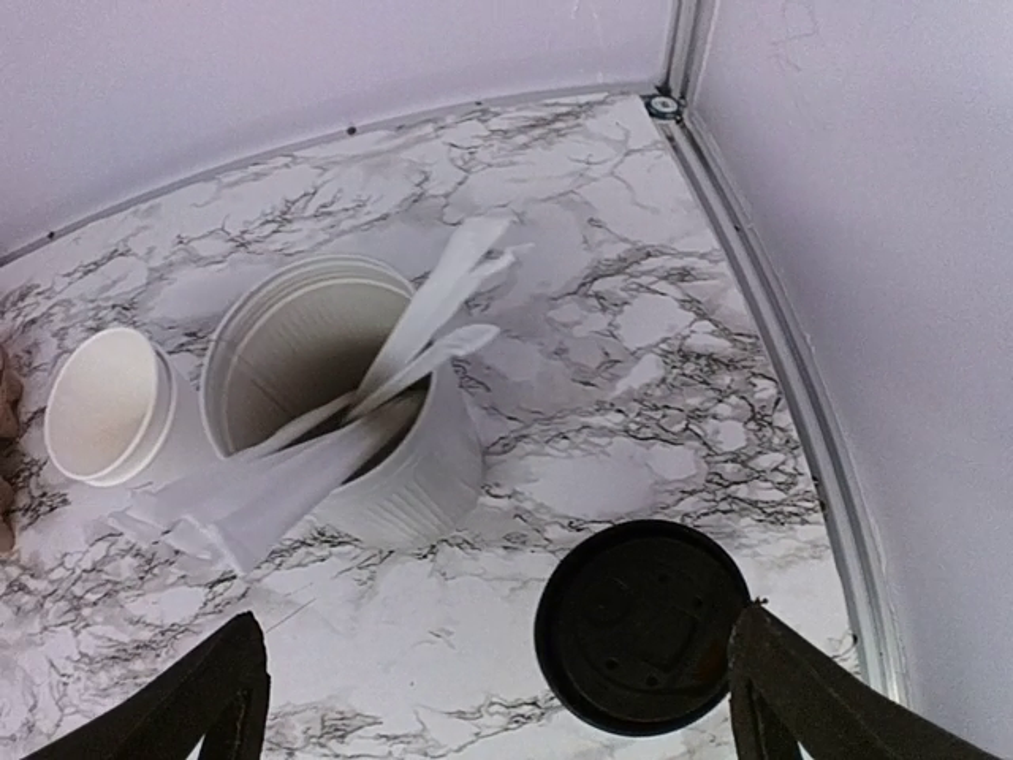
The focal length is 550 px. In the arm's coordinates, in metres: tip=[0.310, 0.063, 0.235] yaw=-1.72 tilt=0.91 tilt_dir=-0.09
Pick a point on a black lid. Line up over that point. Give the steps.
Black lid: at (641, 605)
Spot straight below the gripper: (524, 633)
Error right in the picture ~ 0.047 m
Error up in the picture ~ 0.009 m
Picture right, in the arm's axes = (cos(yaw), sin(yaw)) = (cos(-1.72), sin(-1.72)) = (-0.149, -0.989)
Picture up, in the arm's axes = (-sin(yaw), cos(yaw)) = (0.989, -0.149)
Move = error right * picture right + error up * picture up = 0.047 * (-0.149, -0.989) + 0.009 * (0.989, -0.149) = (0.002, -0.048) m
Goal = tip + move = (0.310, 0.063) + (0.002, -0.048) = (0.312, 0.015) m
Distance to move = sqrt(0.002**2 + (-0.048)**2) = 0.048 m
Lined up already (within 0.02 m)? 0.048 >= 0.02, so no
